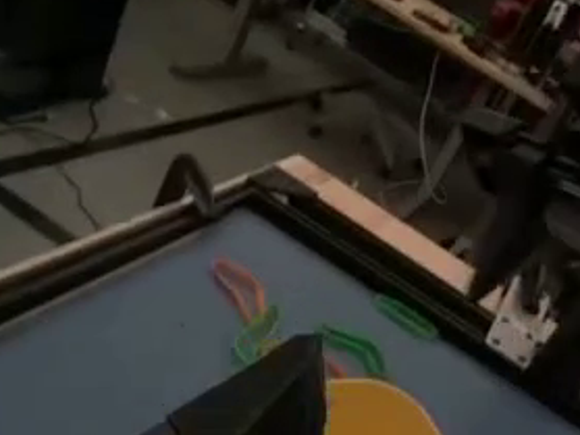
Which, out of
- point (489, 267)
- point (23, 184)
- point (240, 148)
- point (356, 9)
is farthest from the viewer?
point (356, 9)

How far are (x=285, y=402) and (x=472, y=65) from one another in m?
2.659

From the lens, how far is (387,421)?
0.435 metres

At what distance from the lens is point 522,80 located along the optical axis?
101.38 inches

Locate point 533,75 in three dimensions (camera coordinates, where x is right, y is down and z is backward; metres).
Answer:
(0.994, -0.587, -2.657)

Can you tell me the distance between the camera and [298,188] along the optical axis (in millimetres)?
771

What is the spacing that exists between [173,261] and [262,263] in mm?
86

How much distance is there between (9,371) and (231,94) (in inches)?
114.38

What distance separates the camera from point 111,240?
1.890 feet

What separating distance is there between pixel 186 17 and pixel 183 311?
359.1 centimetres

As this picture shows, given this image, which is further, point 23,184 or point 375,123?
point 375,123

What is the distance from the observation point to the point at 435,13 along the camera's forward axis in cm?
287.3

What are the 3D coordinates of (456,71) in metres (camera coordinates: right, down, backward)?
(0.763, -0.672, -3.041)

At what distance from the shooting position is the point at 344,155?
3.232 metres

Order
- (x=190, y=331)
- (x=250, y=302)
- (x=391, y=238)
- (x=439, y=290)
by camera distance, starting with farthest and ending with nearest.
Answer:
(x=391, y=238), (x=439, y=290), (x=250, y=302), (x=190, y=331)

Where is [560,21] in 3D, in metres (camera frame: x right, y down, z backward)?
(1.031, -0.758, -2.467)

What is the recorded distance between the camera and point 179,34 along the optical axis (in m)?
3.660

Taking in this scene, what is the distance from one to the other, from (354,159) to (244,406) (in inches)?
125.17

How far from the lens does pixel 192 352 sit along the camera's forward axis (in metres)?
0.517

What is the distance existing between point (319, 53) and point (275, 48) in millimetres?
386

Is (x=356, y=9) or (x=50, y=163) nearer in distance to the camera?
(x=50, y=163)

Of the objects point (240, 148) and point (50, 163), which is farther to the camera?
point (240, 148)

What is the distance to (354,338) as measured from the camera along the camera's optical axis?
59.6 cm
